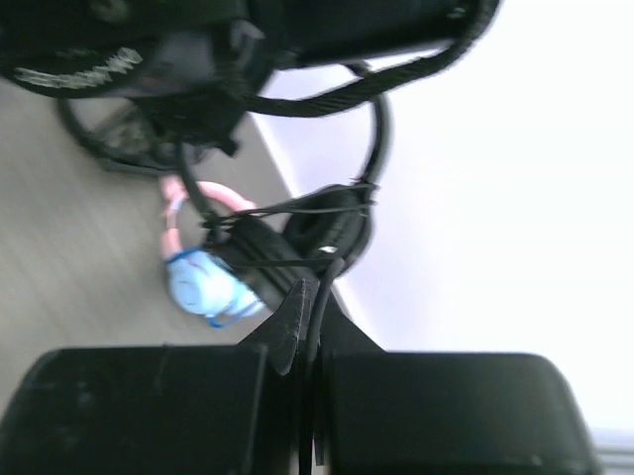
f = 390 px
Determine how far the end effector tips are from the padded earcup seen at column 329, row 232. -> ~0.11 metres
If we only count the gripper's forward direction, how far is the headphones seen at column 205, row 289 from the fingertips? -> ~0.17 metres
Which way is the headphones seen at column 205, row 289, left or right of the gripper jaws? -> left
